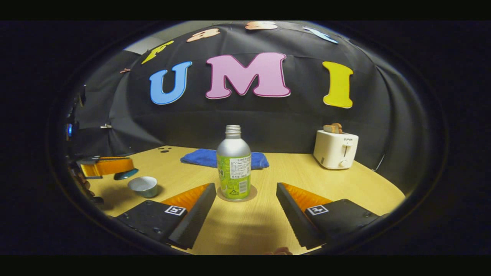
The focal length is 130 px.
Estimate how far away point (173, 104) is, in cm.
56.2
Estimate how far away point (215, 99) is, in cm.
51.8
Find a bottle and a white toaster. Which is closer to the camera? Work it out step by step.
Bottle: at (232, 150), depth ≈ 20.7 cm
White toaster: at (335, 150), depth ≈ 32.9 cm
Comparison: 20.7 < 32.9
Closer to the camera: bottle
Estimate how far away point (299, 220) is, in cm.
7.3
